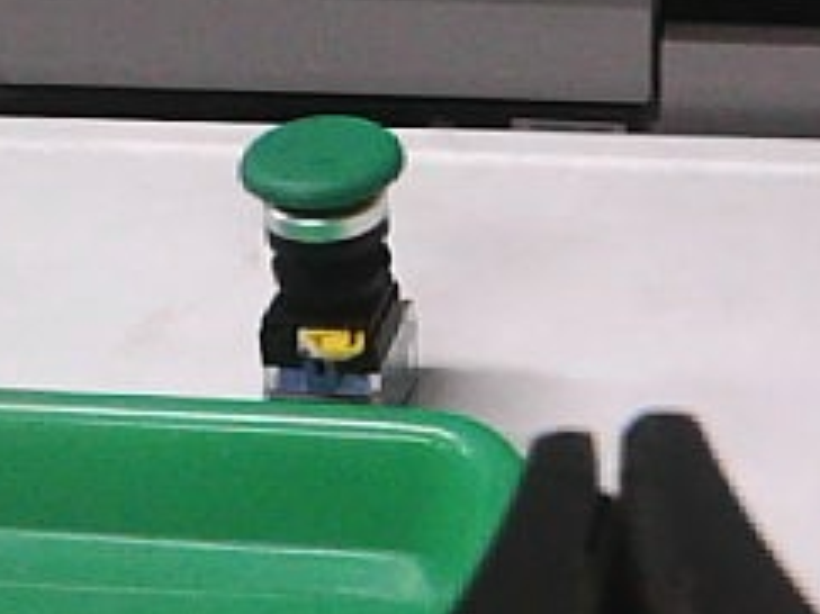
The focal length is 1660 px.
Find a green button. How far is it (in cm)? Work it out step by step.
Pixel: (315, 166)
Endpoints: (244, 163), (403, 163)
Apparent size = 403 − 244 = 159 px
Physical size ≈ 3.7 cm
Distance from the camera = focal length × physical size / apparent size = 1660 × 3.7 / 159 = 38.6 cm
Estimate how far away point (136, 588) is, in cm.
36.8
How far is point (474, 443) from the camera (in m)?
0.372
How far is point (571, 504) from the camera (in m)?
0.099
